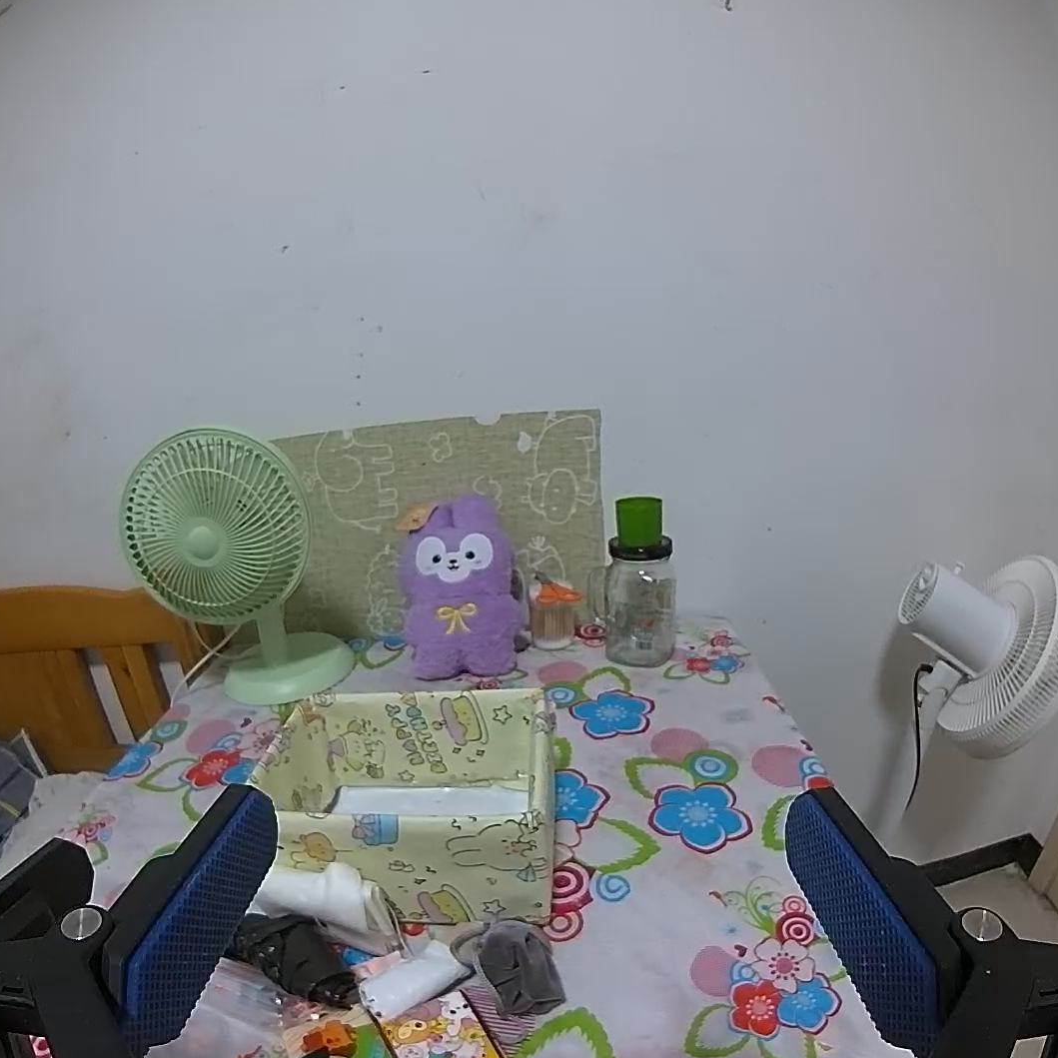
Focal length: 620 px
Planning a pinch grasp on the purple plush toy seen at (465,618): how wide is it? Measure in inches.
About 4.9 inches across.

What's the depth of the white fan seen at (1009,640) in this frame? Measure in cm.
Roughly 62.3 centimetres from the viewpoint.

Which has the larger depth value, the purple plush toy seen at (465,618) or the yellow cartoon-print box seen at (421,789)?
It would be the purple plush toy.

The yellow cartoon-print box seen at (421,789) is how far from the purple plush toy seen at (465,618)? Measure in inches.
About 9.6 inches, straight-line.

